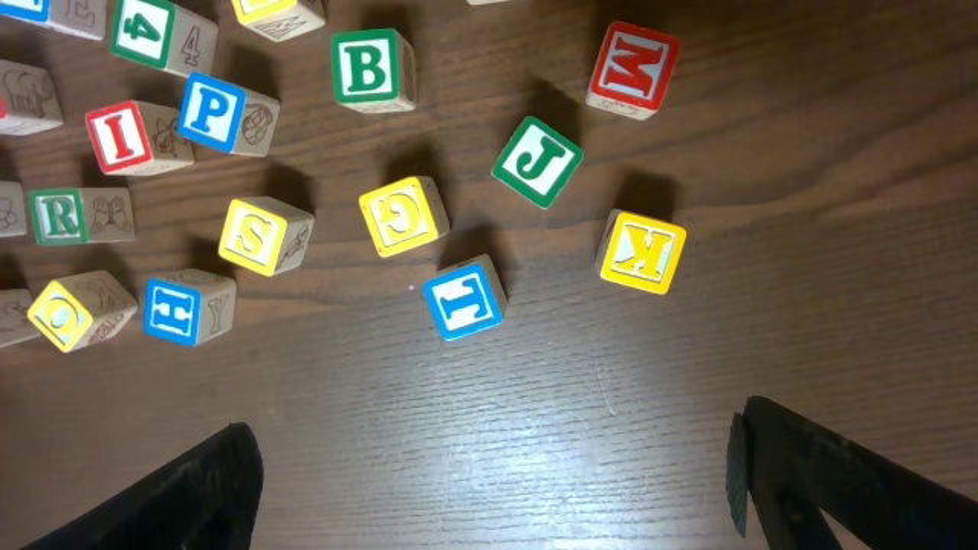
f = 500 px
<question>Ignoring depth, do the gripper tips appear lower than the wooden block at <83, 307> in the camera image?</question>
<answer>Yes</answer>
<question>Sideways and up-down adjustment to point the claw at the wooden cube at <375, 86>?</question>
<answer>Left 0.049 m; up 0.056 m</answer>
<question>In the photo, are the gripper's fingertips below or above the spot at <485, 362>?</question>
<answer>Below</answer>
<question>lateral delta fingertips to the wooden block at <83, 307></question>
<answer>Left 0.210 m</answer>
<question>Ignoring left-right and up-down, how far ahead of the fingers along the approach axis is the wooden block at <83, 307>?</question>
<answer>0.152 m</answer>
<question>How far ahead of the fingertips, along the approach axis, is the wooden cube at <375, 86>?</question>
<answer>0.159 m</answer>
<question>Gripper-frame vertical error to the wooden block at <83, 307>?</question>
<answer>Down 0.052 m</answer>
